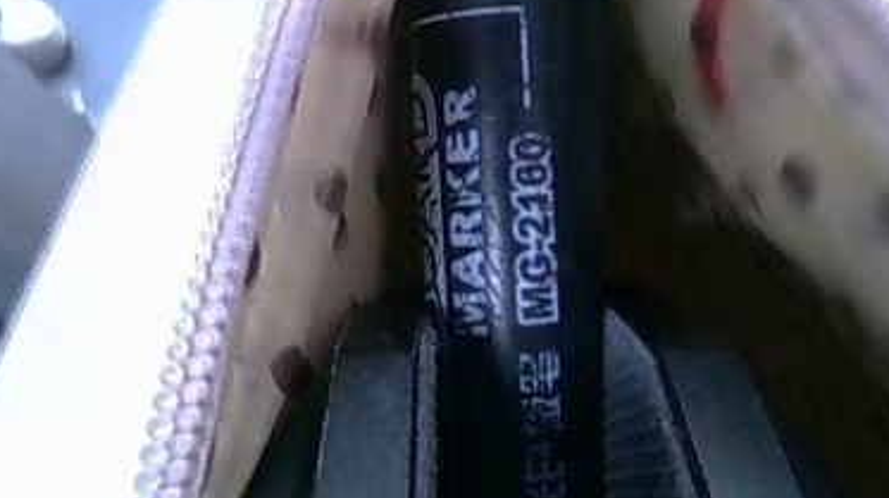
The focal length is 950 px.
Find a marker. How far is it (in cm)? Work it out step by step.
Pixel: (506, 137)
Opposite edges: (426, 302), (602, 300)
Apparent size = √((602 − 426)² + (302 − 300)²) = 176 px
Real size ≈ 1.6 cm
Distance from the camera = focal length × real size / apparent size = 950 × 1.6 / 176 = 8.6 cm
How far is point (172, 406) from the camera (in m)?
0.068
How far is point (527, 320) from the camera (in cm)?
8.2
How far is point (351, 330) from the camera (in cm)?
8.2
